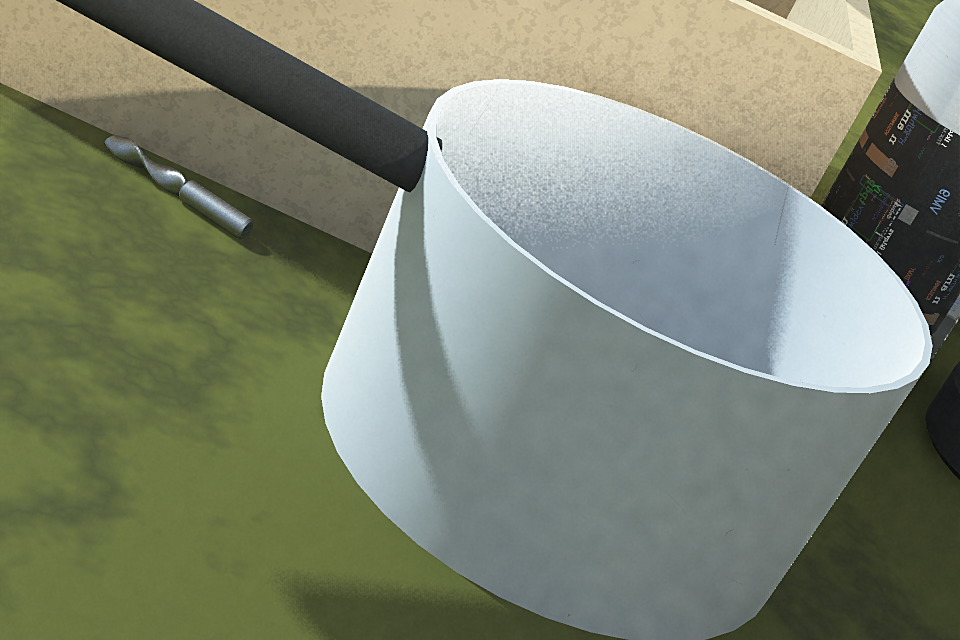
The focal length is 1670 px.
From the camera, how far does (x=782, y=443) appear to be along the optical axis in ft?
1.775

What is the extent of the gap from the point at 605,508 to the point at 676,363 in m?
0.059

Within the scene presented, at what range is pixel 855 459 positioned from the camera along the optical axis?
1.898ft

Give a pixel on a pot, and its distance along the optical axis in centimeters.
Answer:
[554,384], 53.2 centimeters

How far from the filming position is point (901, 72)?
0.746m

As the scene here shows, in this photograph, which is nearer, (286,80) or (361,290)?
(286,80)

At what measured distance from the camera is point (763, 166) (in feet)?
2.290

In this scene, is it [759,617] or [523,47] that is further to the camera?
[523,47]

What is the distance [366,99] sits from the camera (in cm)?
56.9

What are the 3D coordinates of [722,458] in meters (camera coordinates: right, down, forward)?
(0.078, 0.045, 0.538)

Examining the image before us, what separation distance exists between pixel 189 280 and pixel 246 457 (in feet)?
0.361

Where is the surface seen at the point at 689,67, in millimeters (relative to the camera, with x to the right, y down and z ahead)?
(86, -104, 685)

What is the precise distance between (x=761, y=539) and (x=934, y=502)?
8.72 inches

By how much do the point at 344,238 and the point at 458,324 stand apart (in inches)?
8.08

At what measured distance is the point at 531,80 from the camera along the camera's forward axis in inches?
27.48

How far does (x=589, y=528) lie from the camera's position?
0.551m

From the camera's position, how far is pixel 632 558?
0.557 metres

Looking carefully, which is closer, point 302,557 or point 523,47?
point 302,557
